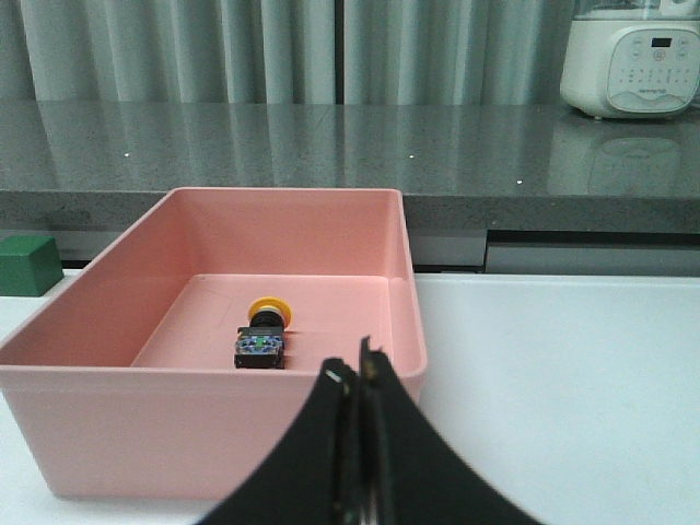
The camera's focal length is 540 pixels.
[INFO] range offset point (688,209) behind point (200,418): 0.264 metres.
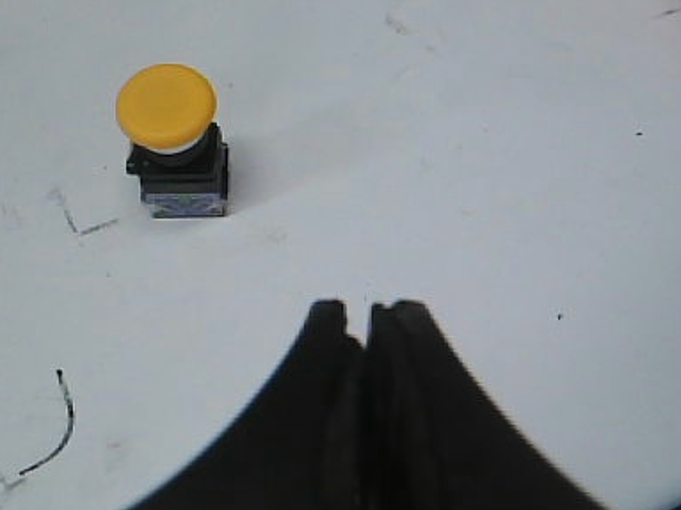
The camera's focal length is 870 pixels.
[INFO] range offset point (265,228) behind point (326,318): 0.278 metres.
